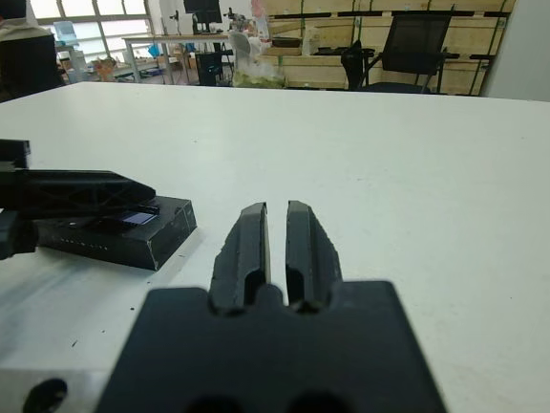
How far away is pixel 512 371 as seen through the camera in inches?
4.80

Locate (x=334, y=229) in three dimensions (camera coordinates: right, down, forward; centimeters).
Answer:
(4.6, 1.8, 21.9)

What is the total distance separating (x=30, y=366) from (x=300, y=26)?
2.908 meters

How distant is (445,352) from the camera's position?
0.132m

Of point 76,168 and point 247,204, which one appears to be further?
point 76,168

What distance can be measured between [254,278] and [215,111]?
1.740ft

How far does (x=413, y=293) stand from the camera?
16.3cm

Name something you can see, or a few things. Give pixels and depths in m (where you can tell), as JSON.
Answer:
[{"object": "black box", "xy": [106, 243], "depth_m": 0.190}, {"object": "seated person", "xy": [0, 19]}]

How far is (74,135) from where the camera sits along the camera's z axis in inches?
17.70

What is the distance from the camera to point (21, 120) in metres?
0.546

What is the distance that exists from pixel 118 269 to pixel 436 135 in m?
0.414

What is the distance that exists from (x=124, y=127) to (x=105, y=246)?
0.355 metres

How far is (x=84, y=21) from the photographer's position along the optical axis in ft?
12.394

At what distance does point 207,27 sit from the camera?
138.55 inches

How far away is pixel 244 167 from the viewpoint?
1.064 feet

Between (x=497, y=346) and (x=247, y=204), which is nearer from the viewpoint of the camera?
(x=497, y=346)

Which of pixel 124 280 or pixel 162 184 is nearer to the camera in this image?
pixel 124 280

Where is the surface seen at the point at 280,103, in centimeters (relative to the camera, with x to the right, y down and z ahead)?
(1.1, -20.8, 58.6)
